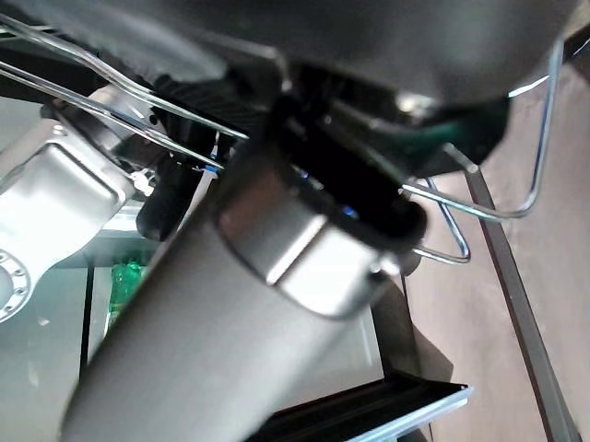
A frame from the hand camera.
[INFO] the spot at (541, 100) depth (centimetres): 71.9
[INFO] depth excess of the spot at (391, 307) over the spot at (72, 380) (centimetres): 46.5
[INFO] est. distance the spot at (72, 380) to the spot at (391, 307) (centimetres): 92.8
